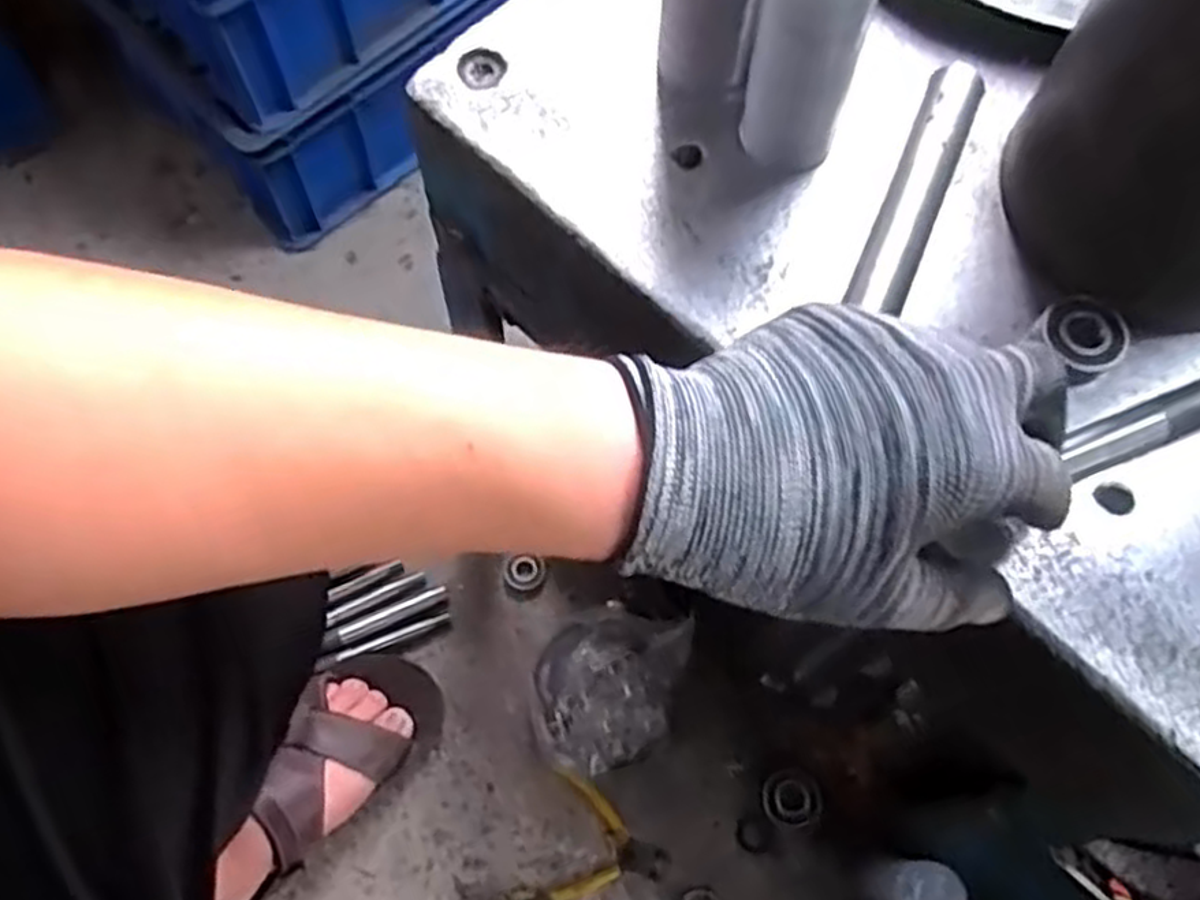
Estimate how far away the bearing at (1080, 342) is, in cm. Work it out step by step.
Edges: (1055, 302), (1110, 370)
Actual size ≈ 3.5 cm
Apparent size = √((1110 - 1055)² + (370 - 302)²) = 87 px
Focal length ≈ 950 px
Distance = focal length · actual size / apparent size = 950 · 3.5 / 87 = 38.2 cm
